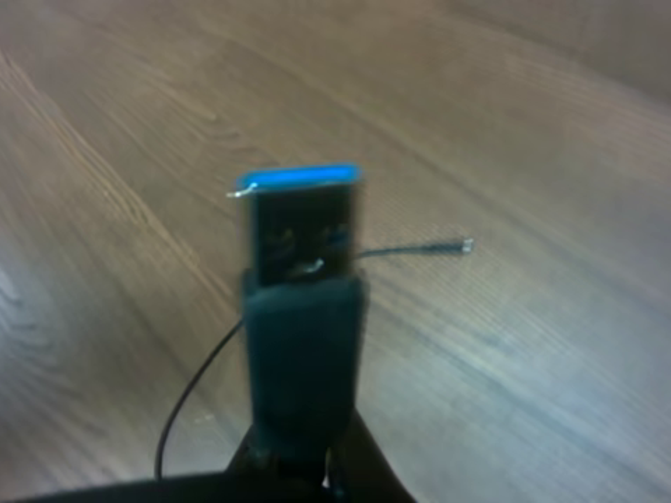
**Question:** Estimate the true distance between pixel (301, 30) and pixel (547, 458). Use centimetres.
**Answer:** about 48.3cm

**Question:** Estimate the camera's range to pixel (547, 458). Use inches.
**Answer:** about 12.4in

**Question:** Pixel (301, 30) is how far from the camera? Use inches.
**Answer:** about 20.3in

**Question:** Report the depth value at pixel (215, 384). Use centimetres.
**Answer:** about 38.4cm

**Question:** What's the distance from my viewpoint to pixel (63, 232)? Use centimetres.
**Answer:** about 48.2cm

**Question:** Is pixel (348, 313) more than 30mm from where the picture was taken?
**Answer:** yes

